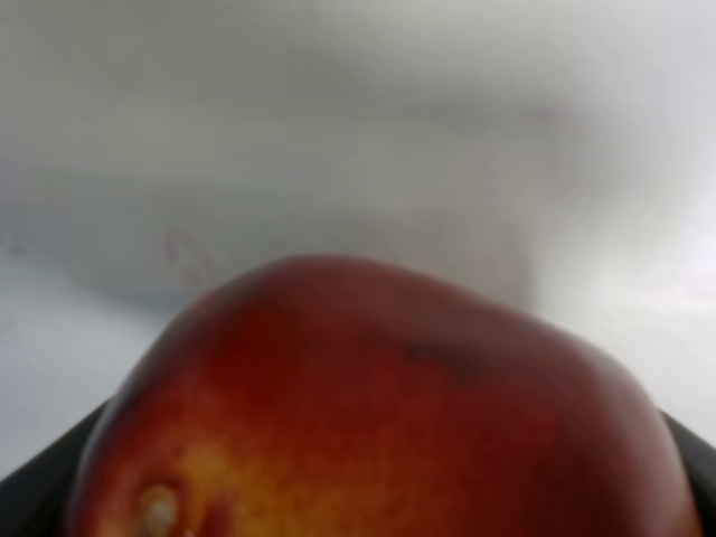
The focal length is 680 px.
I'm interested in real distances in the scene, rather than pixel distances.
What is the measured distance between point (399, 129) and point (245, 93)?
0.094 feet

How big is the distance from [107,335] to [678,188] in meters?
0.12

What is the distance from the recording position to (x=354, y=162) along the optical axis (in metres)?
0.13

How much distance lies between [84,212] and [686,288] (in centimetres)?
11.8

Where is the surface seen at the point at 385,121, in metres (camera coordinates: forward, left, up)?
(0.124, -0.005, 0.027)

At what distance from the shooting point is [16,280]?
0.474 feet

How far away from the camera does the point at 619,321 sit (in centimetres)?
13.5

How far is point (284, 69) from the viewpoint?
0.12 meters

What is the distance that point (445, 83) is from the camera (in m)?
0.12

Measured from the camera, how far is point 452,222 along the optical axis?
0.13m

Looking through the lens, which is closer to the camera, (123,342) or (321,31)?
(321,31)

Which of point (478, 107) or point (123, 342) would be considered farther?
point (123, 342)

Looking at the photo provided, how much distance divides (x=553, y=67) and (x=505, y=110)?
10mm

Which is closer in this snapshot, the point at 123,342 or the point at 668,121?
the point at 668,121

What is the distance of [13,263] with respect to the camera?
143 mm

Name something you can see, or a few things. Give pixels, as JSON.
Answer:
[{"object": "apple", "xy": [369, 415]}]

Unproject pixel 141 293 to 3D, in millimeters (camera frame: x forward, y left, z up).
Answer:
(143, 46, -5)

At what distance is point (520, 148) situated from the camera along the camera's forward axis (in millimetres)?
123
